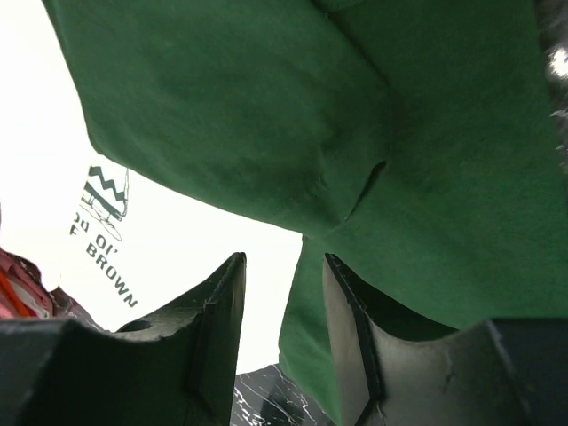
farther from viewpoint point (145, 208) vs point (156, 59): Point (145, 208).
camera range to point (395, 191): 17 cm.
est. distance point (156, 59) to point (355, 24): 12 cm.
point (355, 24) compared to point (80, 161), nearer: Point (355, 24).
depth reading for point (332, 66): 15 cm.
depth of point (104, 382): 4 cm.
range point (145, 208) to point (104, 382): 27 cm.
